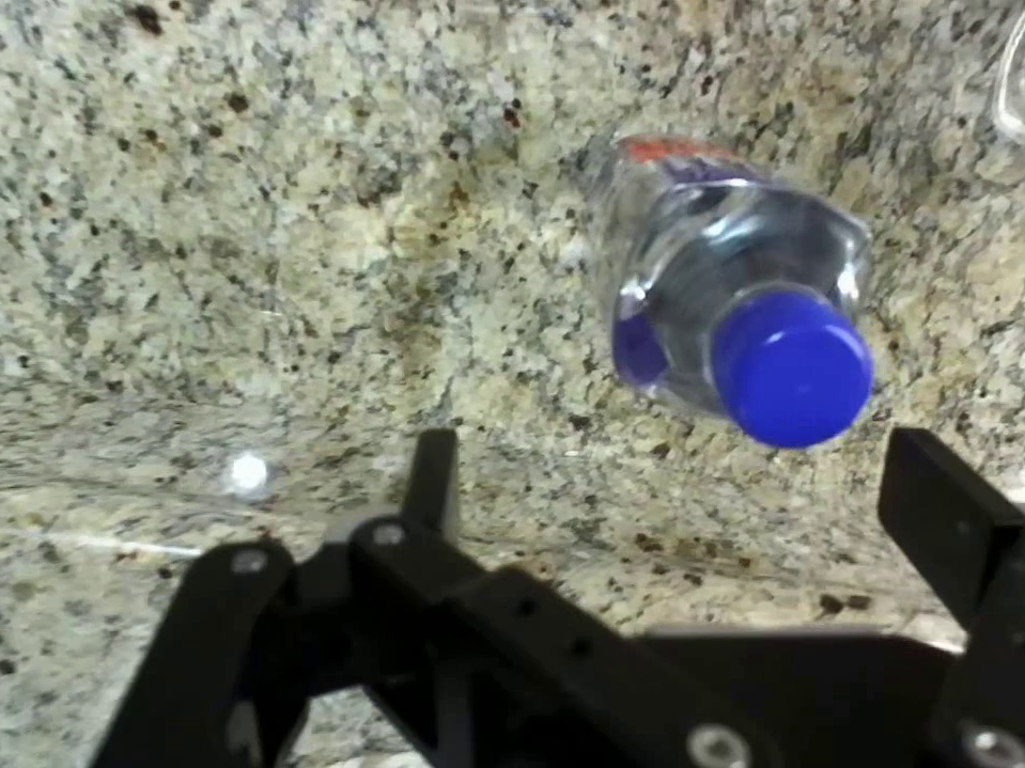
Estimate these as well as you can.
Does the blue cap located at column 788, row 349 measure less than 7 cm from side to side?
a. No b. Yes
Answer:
b
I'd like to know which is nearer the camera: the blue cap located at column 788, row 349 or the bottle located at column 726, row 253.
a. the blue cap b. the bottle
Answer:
a
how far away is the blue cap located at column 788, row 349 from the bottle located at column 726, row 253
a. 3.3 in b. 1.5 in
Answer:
b
